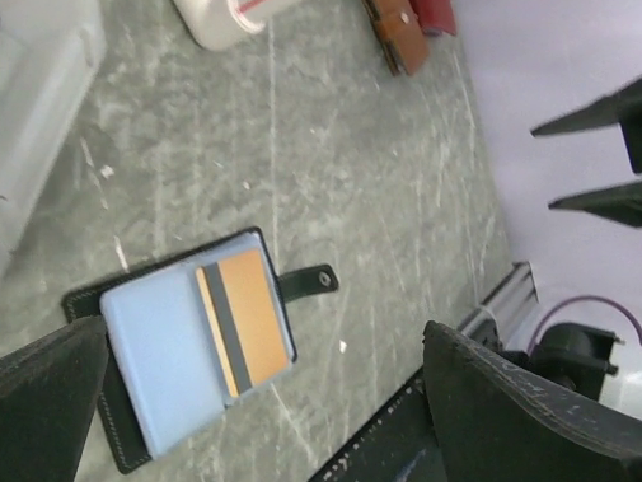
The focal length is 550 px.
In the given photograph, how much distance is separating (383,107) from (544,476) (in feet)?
1.685

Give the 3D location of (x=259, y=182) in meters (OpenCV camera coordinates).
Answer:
(-0.046, -0.043, 0.407)

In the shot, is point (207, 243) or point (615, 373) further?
point (615, 373)

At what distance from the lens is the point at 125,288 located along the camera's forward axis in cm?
29.1

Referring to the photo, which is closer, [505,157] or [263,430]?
[263,430]

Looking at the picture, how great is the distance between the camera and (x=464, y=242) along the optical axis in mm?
683

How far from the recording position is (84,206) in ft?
0.963

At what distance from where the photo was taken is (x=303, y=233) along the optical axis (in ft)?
1.441

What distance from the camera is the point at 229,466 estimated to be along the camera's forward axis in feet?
1.145

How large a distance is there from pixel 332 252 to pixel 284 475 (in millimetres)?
181

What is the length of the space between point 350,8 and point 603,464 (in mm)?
534

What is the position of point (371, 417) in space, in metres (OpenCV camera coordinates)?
(0.045, 0.159, 0.491)

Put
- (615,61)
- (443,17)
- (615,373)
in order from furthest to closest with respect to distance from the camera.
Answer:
(615,61) → (443,17) → (615,373)

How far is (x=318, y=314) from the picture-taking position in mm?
442

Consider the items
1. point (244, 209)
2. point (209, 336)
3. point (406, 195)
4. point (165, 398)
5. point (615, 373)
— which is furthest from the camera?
point (406, 195)

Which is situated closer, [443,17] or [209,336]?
[209,336]

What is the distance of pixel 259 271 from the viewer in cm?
37.0

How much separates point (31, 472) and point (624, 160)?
2.625 feet

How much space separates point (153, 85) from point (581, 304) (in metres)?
0.712

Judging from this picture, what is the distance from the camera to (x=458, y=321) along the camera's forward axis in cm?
64.4

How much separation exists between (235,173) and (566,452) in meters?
0.337

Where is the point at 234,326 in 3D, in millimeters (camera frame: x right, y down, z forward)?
(-56, 55, 347)

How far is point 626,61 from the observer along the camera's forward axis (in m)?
0.715
